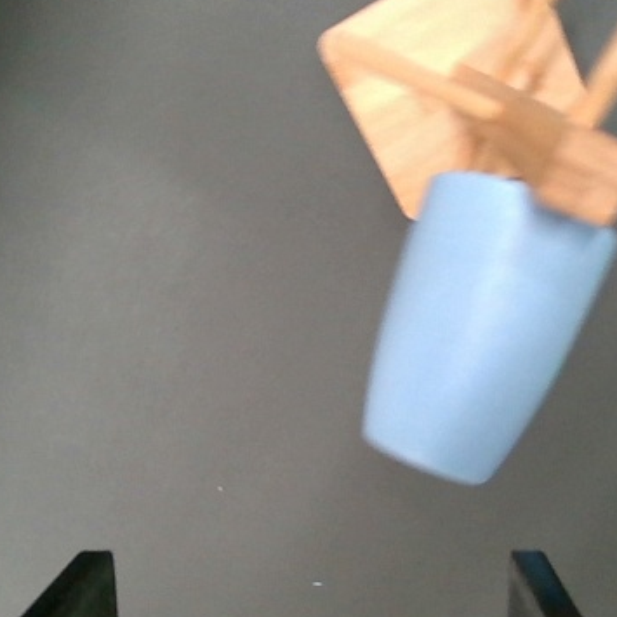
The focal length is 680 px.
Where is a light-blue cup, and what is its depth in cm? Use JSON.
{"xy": [499, 278], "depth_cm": 23.6}
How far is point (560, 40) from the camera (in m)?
0.482
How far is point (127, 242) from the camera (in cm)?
57.5
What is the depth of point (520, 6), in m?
0.470
